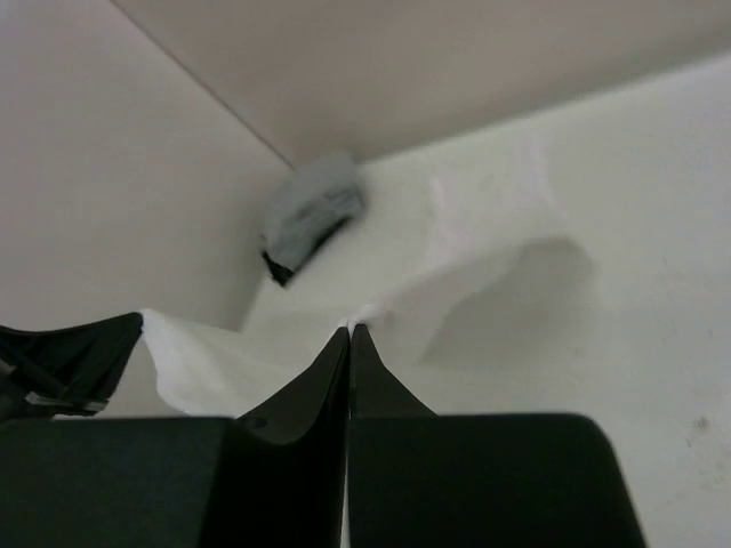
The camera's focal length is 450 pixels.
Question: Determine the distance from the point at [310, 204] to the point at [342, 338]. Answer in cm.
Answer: approx 65.9 cm

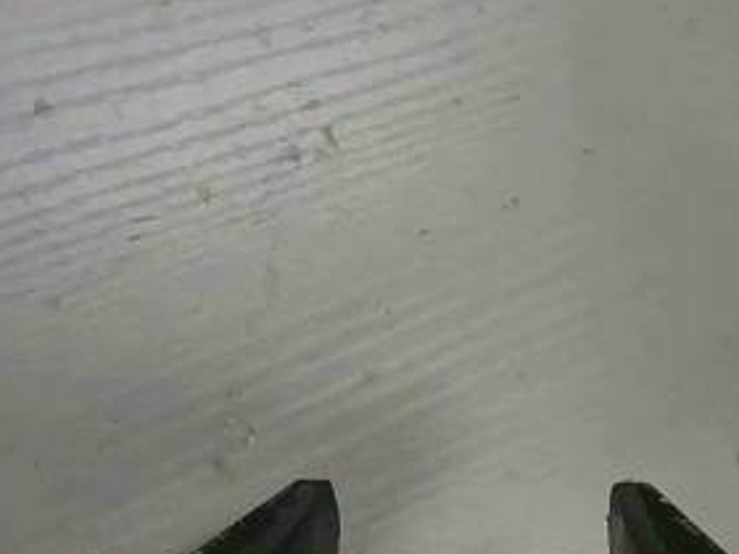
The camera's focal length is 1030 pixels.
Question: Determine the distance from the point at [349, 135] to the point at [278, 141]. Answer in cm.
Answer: approx 1.2 cm

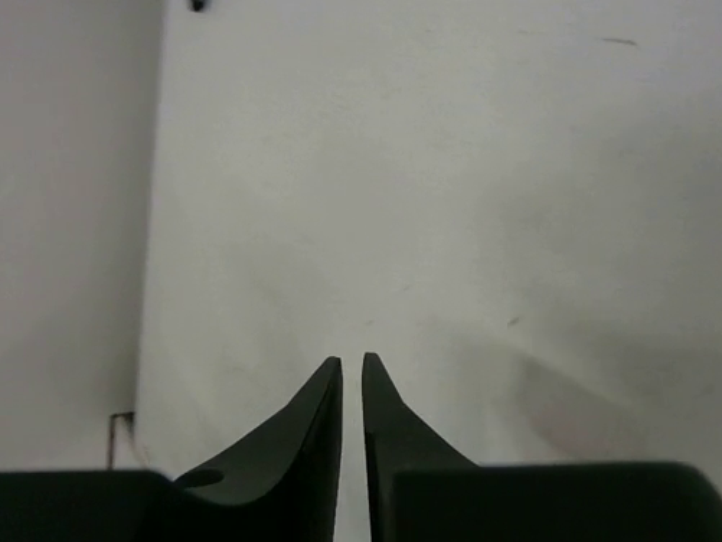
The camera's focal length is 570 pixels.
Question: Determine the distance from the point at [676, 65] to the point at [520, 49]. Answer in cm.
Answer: approx 5.5 cm

